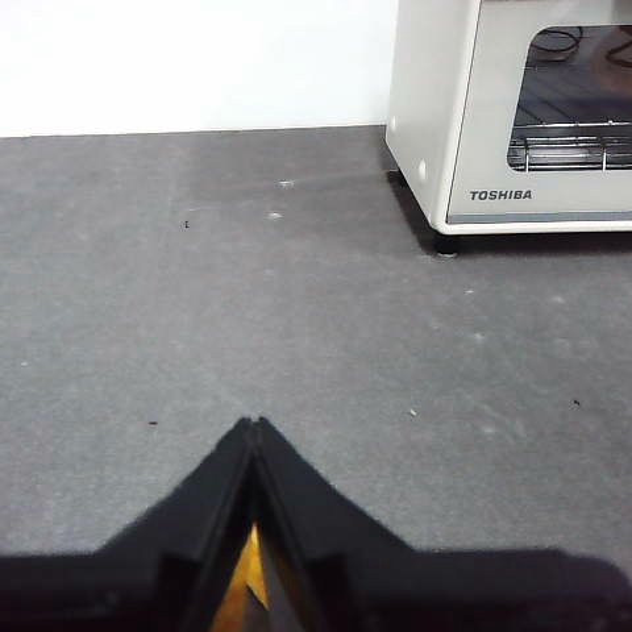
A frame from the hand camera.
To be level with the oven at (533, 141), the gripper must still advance 0.304 metres.
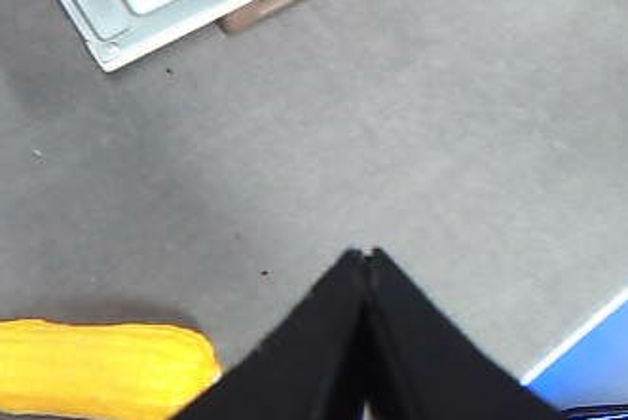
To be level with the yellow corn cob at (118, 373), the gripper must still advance 0.218 metres.
